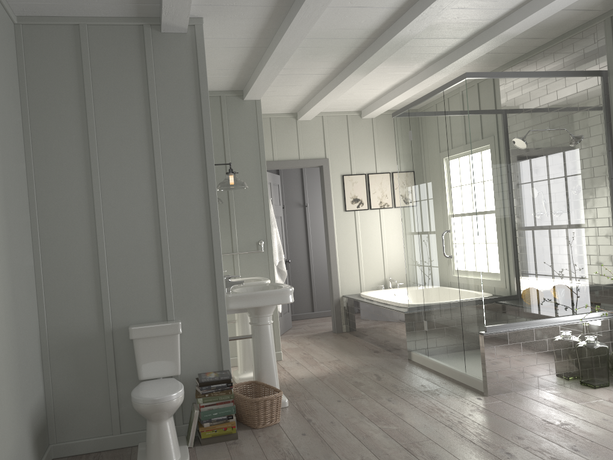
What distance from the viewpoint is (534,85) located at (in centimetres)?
416

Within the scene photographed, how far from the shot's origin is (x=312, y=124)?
6687 mm

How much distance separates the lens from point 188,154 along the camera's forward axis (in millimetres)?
3505

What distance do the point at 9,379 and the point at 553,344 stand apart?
144 inches

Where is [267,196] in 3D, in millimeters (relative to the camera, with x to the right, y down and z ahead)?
(-399, -339, 5448)

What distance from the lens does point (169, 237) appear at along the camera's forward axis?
11.3ft

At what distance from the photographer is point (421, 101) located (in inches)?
182

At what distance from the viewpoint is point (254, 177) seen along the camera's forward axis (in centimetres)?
542

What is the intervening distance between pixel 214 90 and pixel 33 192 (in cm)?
251

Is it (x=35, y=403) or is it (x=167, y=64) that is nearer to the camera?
(x=35, y=403)

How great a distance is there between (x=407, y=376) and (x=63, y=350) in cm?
277

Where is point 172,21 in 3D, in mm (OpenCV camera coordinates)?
(-846, -1316, 3320)

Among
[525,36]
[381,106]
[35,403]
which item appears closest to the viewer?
[35,403]

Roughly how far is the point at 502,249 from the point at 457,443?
154 cm

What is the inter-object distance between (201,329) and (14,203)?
1383 millimetres

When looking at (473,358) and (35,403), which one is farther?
(473,358)

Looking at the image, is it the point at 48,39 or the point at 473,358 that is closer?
the point at 48,39

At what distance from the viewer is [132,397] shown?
2.98 metres

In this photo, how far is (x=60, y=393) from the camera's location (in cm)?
324

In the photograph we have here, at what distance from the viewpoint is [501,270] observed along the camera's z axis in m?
4.04

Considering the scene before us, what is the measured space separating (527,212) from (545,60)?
165cm

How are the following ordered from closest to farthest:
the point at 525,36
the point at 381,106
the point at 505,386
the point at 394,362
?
the point at 505,386
the point at 525,36
the point at 394,362
the point at 381,106

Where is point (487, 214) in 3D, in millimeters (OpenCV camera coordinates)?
(1330, -114, 4018)
